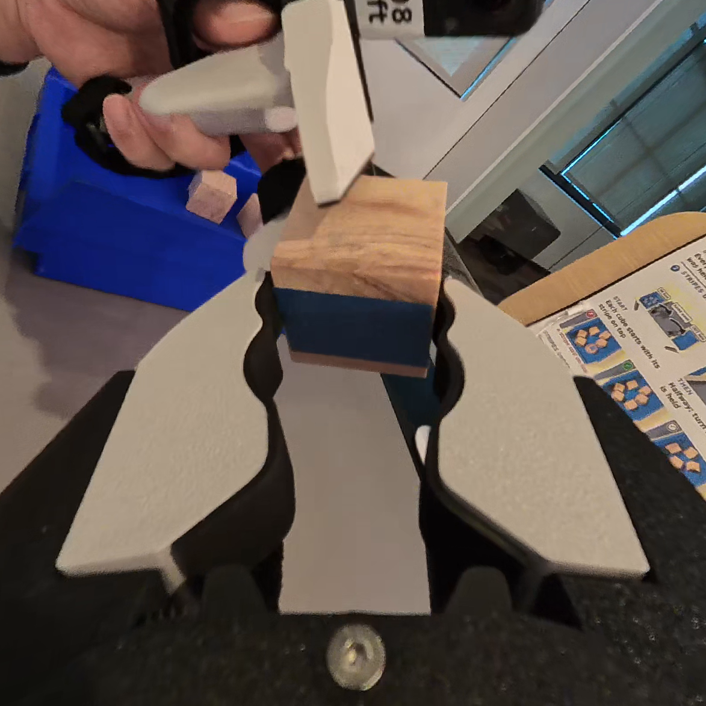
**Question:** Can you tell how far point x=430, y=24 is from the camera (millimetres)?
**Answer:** That's 200 mm.

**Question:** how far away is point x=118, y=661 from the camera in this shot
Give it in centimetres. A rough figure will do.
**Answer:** Roughly 5 cm.

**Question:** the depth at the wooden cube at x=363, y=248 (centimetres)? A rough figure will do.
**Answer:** Somewhere near 11 cm.

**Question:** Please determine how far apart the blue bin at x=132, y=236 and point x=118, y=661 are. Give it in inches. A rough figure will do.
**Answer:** It comes to 13 in.

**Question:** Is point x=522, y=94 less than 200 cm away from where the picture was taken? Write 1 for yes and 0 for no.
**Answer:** 0

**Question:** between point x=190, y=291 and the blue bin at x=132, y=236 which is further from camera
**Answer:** I think point x=190, y=291.

